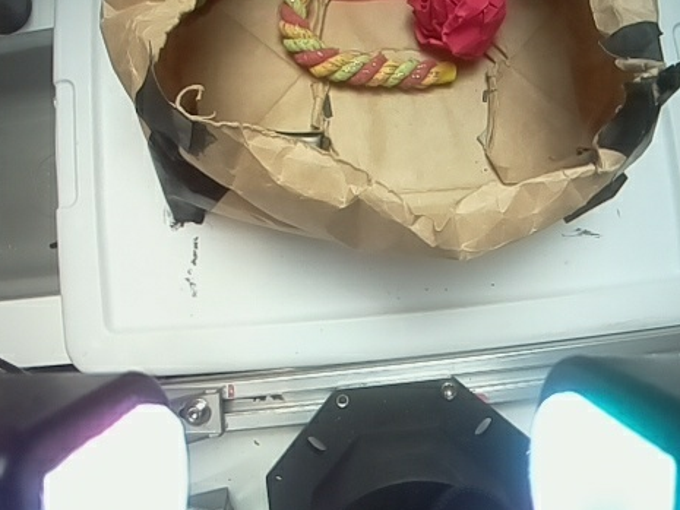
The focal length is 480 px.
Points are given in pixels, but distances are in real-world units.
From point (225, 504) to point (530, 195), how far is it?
0.786ft

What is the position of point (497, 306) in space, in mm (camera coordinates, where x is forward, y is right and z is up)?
(286, 94, -31)

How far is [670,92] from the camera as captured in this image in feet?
0.59

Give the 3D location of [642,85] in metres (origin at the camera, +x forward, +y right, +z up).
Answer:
(0.178, 0.118, 0.065)

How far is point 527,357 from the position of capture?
285mm

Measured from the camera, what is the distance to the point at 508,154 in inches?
11.33

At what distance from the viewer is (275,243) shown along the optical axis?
0.29 m

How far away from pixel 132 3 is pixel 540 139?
234 millimetres

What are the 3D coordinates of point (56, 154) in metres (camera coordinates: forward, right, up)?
(0.298, -0.181, 0.064)

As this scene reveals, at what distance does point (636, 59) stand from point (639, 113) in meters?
0.02

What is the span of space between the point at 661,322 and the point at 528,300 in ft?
0.27

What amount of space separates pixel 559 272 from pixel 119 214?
27.1cm

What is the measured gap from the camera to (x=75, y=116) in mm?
299

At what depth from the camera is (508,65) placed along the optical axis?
11.39 inches

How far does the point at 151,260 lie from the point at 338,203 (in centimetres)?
16.2

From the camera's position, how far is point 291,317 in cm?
29.0

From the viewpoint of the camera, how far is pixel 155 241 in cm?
29.5

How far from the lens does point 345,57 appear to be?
0.28 m
